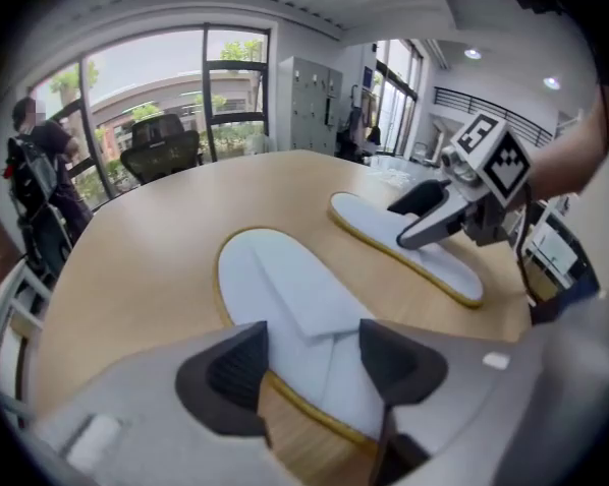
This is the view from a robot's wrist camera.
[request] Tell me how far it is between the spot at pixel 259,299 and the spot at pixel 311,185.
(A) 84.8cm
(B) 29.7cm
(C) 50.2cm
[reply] B
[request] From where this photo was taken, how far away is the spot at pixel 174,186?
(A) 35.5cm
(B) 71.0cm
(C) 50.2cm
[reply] A
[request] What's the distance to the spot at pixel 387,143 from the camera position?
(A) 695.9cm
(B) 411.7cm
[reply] B
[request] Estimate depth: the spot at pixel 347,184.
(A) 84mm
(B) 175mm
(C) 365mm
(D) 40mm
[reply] C
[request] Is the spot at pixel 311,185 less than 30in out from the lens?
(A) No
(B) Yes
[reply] B
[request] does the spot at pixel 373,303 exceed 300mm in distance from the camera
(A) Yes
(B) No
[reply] B
